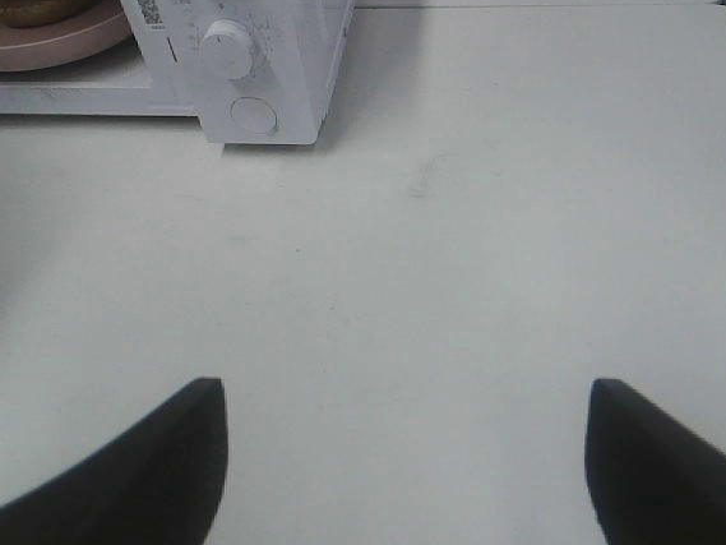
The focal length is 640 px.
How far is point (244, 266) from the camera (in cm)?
46.3
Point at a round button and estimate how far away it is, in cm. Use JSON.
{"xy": [227, 47], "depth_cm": 44.0}
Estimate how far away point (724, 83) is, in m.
0.58
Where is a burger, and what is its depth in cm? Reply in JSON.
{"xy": [35, 0], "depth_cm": 56.8}
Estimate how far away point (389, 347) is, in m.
0.41
